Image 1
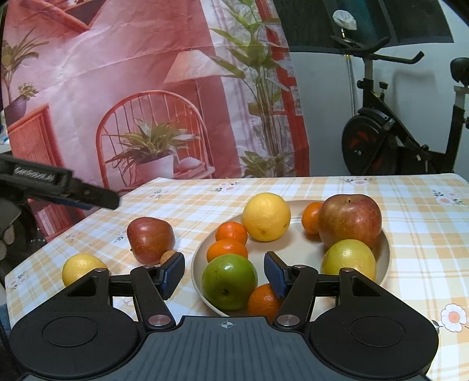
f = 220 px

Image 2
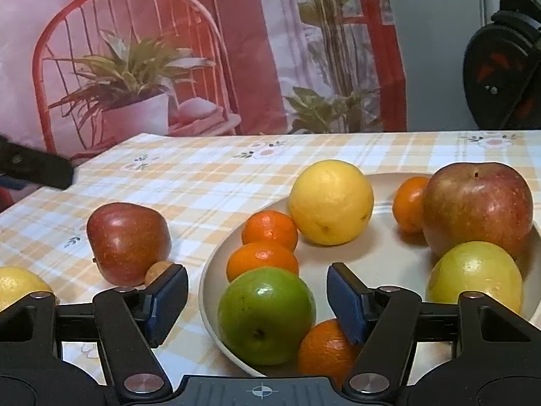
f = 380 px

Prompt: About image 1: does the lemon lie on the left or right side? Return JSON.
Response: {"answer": "left"}

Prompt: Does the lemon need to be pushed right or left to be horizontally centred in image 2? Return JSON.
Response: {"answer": "right"}

